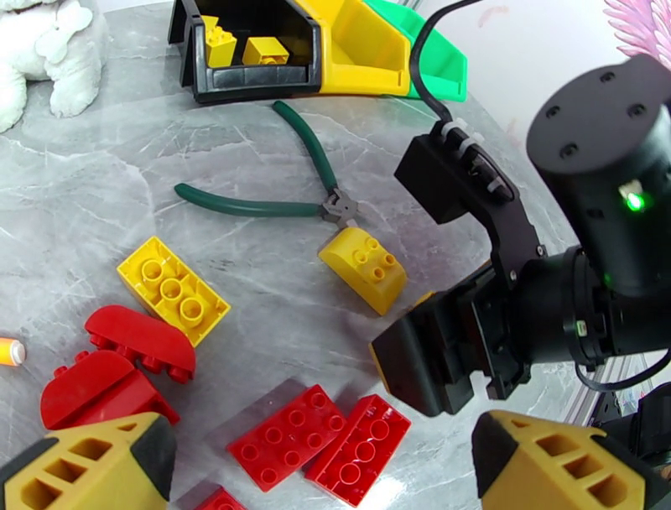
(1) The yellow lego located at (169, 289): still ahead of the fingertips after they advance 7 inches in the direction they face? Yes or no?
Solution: no
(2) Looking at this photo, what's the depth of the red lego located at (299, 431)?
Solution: ~6.8 inches
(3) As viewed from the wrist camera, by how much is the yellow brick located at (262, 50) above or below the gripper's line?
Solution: 5.2 inches up
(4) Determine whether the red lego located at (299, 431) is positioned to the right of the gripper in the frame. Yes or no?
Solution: no
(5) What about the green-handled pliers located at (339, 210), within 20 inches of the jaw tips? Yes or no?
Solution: yes
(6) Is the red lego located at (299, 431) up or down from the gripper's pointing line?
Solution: down
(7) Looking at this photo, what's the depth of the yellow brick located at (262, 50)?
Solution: ~11.5 inches
